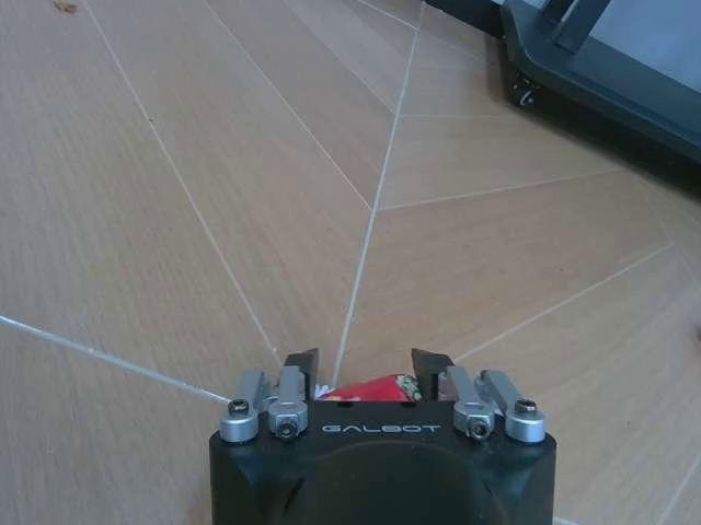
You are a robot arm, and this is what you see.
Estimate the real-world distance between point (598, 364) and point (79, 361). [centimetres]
They're about 35.3 centimetres apart.
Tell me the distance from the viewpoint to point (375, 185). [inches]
That's 15.3 inches.
